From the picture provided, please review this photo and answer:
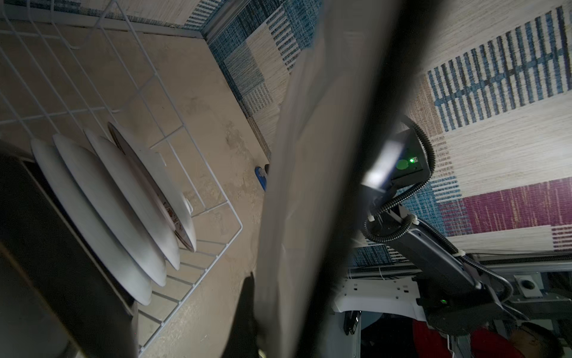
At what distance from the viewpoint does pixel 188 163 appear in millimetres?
462

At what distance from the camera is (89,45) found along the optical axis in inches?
14.39

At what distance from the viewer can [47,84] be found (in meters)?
0.301

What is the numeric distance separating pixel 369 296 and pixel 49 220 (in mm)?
534

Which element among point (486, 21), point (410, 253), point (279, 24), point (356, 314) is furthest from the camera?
point (356, 314)

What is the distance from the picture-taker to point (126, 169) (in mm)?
195

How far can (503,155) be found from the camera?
0.513m

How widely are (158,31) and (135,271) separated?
0.562 meters

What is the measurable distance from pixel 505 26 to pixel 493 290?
19.47 inches

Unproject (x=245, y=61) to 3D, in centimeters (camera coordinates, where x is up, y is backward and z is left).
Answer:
(35.2, -68.0, 9.9)

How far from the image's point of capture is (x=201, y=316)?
0.389m

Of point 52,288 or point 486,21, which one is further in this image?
point 486,21

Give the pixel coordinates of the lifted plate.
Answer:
(294, 217)

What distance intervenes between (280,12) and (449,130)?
55.8 cm

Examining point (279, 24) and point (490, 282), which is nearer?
point (490, 282)

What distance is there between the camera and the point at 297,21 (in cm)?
56.8

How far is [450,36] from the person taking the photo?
45.9cm

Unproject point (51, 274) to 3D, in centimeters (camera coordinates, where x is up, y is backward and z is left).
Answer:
(-5.6, -11.7, 13.1)
